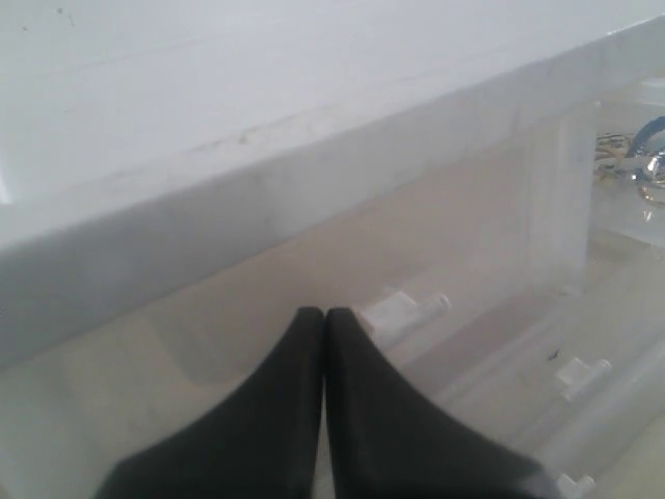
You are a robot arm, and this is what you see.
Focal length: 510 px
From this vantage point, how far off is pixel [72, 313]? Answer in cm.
Around 8.3 centimetres.

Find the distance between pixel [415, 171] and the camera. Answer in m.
Around 0.123 metres.

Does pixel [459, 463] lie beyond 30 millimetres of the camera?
yes

